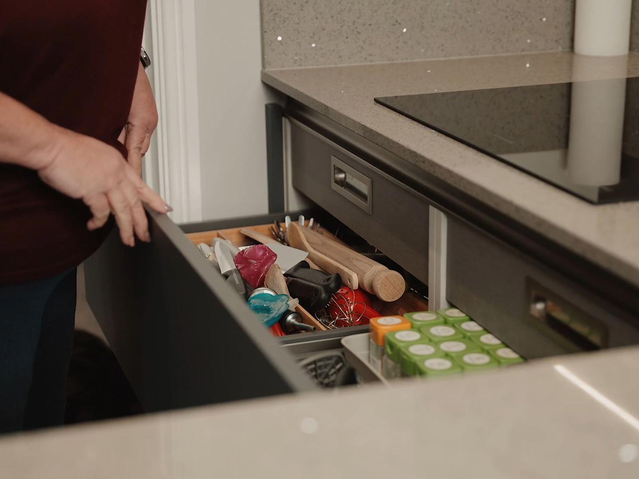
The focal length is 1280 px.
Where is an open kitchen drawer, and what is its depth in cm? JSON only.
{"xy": [195, 321], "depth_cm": 195.9}
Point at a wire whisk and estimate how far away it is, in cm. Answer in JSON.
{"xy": [342, 311], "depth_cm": 260.9}
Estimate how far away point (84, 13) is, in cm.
206.3
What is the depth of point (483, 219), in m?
2.16
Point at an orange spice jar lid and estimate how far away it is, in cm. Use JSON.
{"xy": [386, 327], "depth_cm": 217.1}
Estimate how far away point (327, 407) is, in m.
1.48
